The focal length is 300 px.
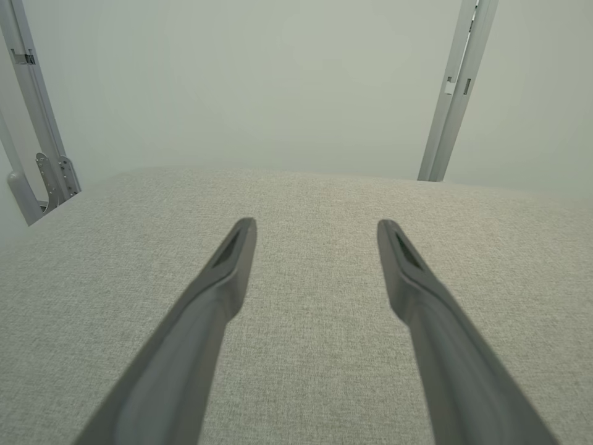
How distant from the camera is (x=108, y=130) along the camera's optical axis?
0.796 metres

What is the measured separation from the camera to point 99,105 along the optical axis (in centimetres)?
76.1

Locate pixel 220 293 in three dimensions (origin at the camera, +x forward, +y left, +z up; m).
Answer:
(0.076, 0.019, -0.018)

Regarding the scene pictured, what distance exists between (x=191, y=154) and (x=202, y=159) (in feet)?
0.106

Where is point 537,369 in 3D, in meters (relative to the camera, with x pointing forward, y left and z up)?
(0.206, -0.173, -0.106)

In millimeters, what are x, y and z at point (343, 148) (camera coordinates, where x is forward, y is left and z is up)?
(765, -127, 194)

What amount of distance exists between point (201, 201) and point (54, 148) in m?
0.723

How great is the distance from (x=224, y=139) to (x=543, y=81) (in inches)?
30.59

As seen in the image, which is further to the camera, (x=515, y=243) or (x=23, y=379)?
(x=515, y=243)

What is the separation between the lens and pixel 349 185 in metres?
0.440

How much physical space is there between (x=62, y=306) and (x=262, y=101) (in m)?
0.610

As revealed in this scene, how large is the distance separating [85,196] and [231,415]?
37.6cm

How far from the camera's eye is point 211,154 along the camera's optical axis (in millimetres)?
806

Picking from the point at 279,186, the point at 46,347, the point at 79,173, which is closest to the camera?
the point at 46,347

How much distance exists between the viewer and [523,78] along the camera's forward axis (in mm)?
647

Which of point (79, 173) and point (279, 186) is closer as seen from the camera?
point (279, 186)

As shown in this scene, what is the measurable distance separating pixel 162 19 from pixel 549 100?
0.913 meters

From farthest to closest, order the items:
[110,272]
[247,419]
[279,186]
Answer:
[279,186], [110,272], [247,419]

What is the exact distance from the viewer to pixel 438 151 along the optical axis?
2.480 feet

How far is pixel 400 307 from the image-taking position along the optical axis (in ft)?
0.269

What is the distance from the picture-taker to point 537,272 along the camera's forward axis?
285mm

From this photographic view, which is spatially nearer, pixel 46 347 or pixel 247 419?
pixel 247 419

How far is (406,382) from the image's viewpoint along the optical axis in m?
0.200
